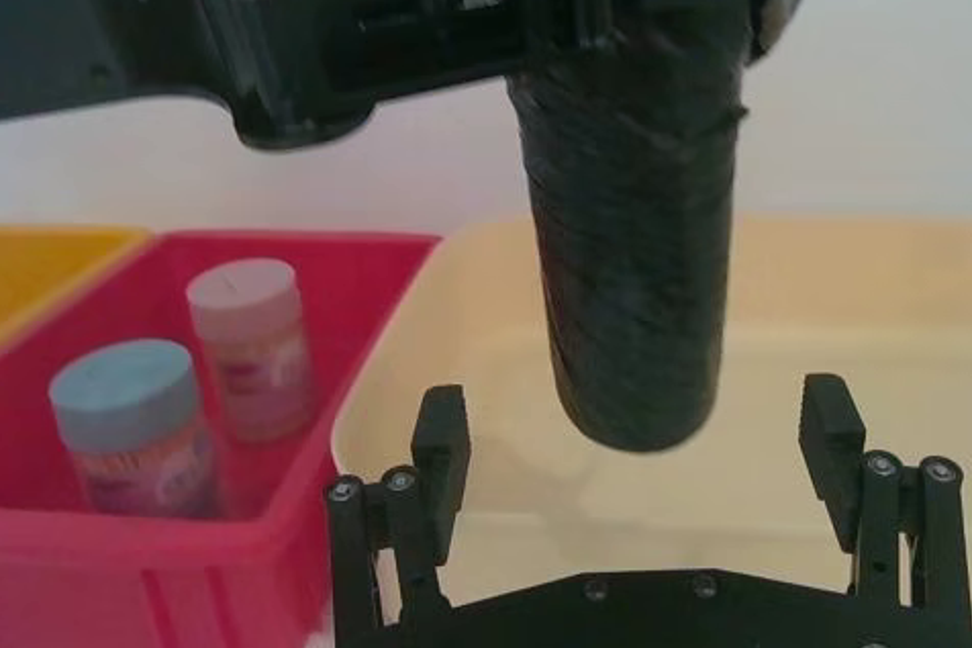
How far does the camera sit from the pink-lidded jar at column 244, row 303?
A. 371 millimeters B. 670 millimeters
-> A
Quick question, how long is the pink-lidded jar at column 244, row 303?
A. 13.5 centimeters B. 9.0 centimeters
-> B
